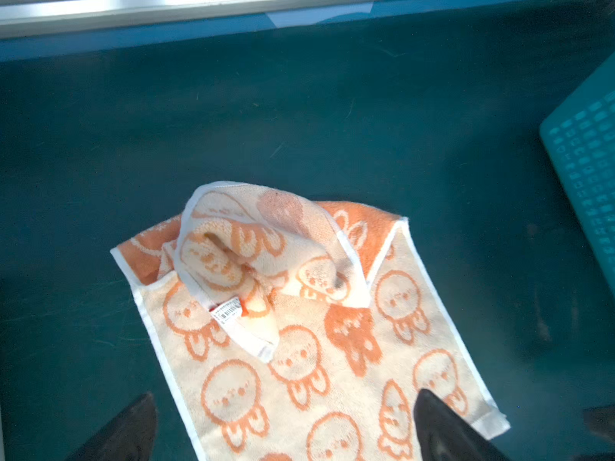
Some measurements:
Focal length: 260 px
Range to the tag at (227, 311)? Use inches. About 7.4 in.
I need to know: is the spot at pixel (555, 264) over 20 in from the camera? no
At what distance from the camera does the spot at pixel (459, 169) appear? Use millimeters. The spot at pixel (459, 169) sits about 304 mm away.
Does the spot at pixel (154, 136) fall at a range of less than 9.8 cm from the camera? no
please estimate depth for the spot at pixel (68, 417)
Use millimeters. It's about 170 mm away.
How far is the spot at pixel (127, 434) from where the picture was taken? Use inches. The depth is 2.7 in.
